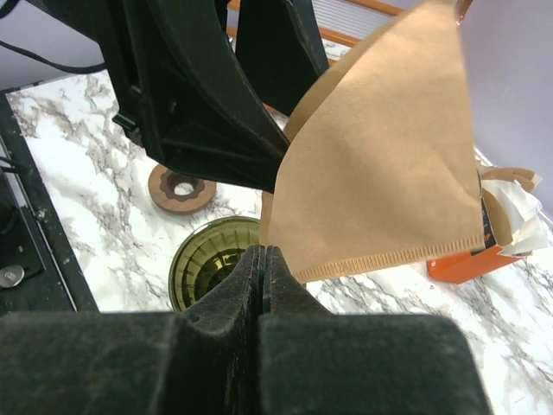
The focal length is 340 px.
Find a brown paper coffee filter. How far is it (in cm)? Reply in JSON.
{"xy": [377, 192], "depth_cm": 13.8}
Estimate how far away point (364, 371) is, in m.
0.029
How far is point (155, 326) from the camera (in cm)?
3.2
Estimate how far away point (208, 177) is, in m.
0.165
